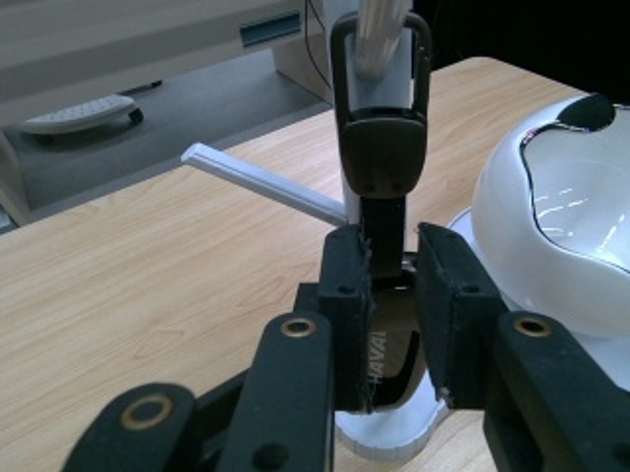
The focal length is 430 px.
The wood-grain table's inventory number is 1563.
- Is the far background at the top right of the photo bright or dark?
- The background at the top right is very dark, almost black.
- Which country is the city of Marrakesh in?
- Morocco
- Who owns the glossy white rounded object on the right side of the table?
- Can't tell from the photo.
- Work out how far point 457,372 is from the camera's viewpoint. I need it in cm.
- 7.7 cm
- Which one is farther, camera-wise: point 38,111 or the black car key fob located at 382,187?
- point 38,111
- How far into the scene is point 280,73, counting from the camera in cm?
- 196.7 cm
- I'd like the distance from the camera to the thin white peg located at 266,181. I need it in cm.
- 12.7 cm
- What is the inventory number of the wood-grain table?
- The wood-grain table's inventory number is 1563.
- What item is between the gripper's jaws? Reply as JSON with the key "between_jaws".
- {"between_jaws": "dark key fob"}
